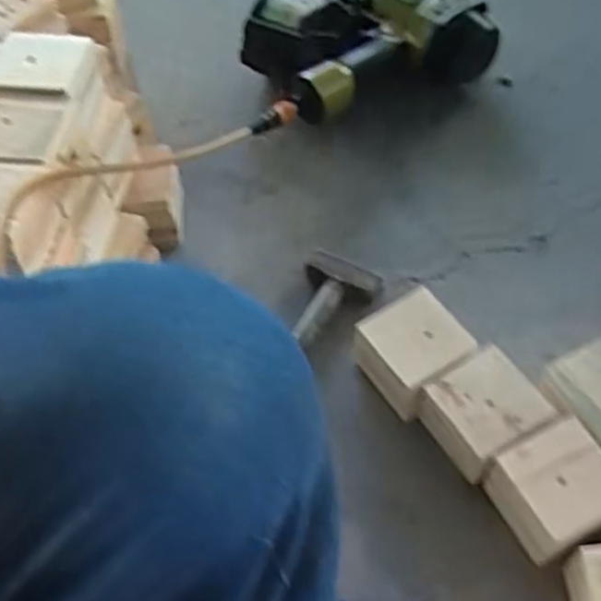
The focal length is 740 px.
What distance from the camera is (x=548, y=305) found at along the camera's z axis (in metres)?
0.90

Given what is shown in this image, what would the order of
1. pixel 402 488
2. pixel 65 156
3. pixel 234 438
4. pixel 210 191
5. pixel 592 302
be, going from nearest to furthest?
pixel 234 438 → pixel 65 156 → pixel 402 488 → pixel 592 302 → pixel 210 191

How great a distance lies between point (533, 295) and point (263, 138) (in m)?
0.42

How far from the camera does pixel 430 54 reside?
1176 mm

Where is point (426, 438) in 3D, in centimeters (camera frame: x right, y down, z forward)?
(14.0, 15.2, 81.8)

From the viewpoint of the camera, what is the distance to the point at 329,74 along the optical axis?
3.596 ft

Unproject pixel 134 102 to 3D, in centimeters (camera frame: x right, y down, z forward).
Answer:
(-22.4, -26.6, 99.3)

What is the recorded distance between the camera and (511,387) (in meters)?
0.74

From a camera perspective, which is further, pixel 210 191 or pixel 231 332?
pixel 210 191

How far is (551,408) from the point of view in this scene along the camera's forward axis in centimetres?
72.7

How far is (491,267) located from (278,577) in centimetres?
69.2

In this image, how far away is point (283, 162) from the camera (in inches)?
40.80

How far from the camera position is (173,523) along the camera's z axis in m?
0.26

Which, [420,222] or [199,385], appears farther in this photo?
[420,222]

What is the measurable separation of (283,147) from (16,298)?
0.80 metres

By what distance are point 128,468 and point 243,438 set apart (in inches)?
1.63

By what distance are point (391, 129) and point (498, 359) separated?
0.39 meters

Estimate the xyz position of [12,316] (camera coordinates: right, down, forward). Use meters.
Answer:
(-0.114, 0.006, 0.291)

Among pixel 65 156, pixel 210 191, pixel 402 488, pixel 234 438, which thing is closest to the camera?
pixel 234 438

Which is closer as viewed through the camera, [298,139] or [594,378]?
[594,378]

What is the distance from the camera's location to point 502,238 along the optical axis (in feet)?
3.18

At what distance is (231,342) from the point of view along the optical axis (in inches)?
10.85

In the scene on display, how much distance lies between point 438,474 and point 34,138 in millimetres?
526
